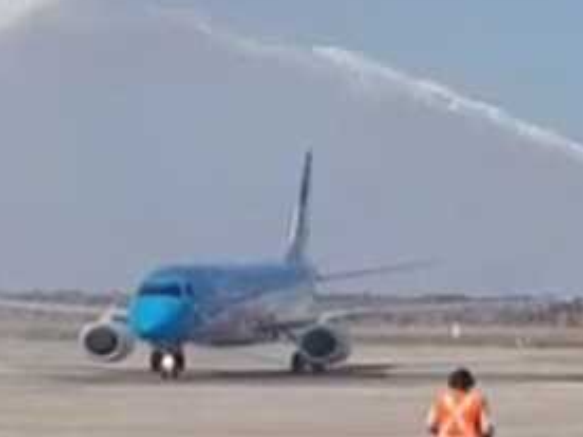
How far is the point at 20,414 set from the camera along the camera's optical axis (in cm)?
4851

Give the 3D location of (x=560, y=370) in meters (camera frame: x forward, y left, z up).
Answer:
(79.81, -7.21, -4.07)

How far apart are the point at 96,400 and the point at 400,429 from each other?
1198 centimetres

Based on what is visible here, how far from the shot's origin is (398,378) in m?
71.9

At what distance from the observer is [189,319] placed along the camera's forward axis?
71.2 meters

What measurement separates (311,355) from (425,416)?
90.5 ft

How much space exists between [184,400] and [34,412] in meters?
6.56

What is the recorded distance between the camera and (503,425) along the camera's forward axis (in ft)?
151

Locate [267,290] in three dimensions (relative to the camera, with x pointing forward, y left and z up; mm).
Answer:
(76193, 621, -1836)

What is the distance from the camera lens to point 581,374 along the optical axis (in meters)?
75.4

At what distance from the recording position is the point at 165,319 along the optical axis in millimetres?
70635

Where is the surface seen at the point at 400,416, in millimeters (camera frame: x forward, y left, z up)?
(48912, -1785, -3258)

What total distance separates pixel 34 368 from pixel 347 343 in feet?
26.5

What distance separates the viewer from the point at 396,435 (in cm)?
4197

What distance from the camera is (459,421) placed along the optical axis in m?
23.8

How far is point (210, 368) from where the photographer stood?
260ft
